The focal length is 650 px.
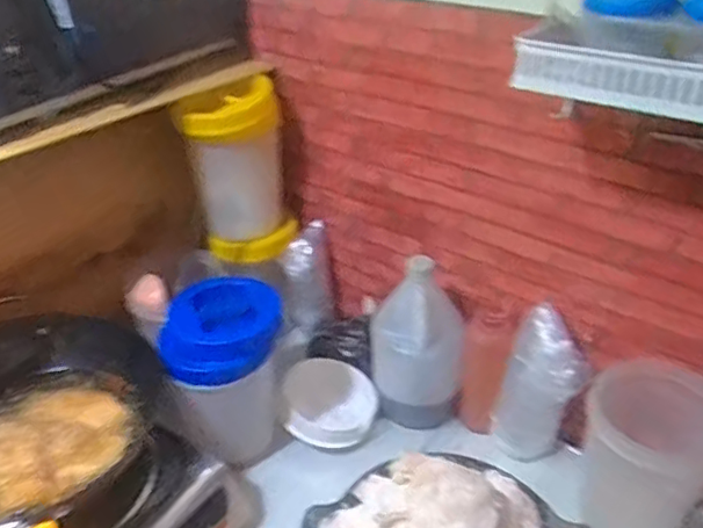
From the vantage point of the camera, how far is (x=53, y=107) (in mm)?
851

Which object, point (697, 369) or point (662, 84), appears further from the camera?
point (697, 369)

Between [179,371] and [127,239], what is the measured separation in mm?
278

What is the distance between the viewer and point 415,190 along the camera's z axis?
1.019m

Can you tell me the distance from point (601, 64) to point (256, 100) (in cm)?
56.9

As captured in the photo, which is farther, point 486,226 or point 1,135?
point 486,226

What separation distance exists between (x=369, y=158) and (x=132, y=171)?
14.54 inches

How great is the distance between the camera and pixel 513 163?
2.902 feet

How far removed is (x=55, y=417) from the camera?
0.908 metres

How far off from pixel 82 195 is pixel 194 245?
198mm

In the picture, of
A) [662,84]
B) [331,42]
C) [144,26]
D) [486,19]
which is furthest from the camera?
[331,42]

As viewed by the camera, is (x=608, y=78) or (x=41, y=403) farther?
(x=41, y=403)

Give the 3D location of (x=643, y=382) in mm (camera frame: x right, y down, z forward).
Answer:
(384, 156, 860)

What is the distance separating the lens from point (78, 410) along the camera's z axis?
92.1 centimetres

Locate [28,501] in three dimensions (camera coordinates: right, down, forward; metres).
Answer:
(-0.389, 0.286, 0.792)

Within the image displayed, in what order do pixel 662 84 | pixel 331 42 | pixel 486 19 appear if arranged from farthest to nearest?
pixel 331 42 → pixel 486 19 → pixel 662 84

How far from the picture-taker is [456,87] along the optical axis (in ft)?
2.892

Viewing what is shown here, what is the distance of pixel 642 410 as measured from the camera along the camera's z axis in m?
0.868

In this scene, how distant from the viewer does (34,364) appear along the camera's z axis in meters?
0.976

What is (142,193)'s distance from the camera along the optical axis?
3.409 ft

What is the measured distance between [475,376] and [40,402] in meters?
0.644

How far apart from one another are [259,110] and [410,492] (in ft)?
2.005

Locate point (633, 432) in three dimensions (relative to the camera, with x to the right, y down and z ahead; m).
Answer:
(0.379, 0.226, 0.877)
